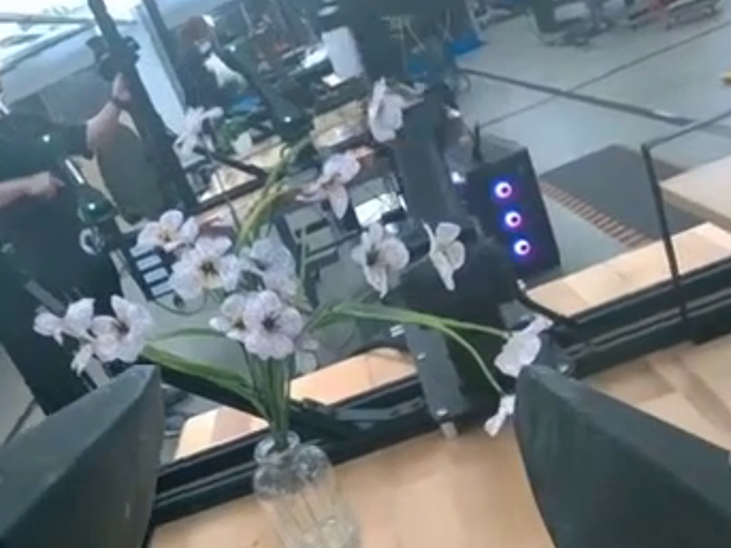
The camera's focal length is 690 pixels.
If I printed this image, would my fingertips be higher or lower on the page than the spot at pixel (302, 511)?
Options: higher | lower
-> higher
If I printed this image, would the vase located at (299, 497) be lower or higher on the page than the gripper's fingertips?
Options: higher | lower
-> lower
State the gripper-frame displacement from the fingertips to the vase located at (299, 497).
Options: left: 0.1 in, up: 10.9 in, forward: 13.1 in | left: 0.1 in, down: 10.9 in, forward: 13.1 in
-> left: 0.1 in, down: 10.9 in, forward: 13.1 in
